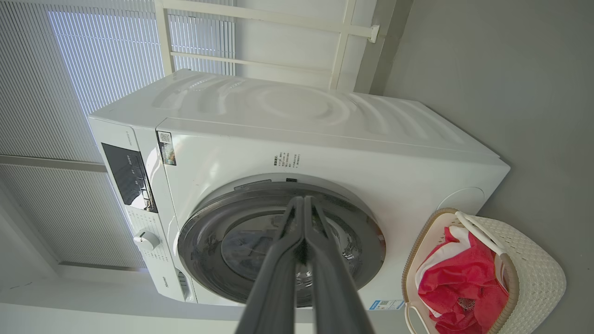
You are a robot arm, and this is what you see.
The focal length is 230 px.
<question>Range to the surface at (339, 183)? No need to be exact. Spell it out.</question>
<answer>eighteen inches</answer>
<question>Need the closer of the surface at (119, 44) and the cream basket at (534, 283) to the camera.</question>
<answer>the cream basket at (534, 283)</answer>
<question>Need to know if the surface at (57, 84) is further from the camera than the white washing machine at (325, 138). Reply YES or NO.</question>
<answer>YES</answer>
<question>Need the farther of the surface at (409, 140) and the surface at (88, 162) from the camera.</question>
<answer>the surface at (88, 162)</answer>
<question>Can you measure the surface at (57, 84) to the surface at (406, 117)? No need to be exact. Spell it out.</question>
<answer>sixty-six inches</answer>
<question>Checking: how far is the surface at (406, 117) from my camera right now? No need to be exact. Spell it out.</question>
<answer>twenty-five inches</answer>
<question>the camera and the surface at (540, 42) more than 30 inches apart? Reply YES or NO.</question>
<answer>NO</answer>
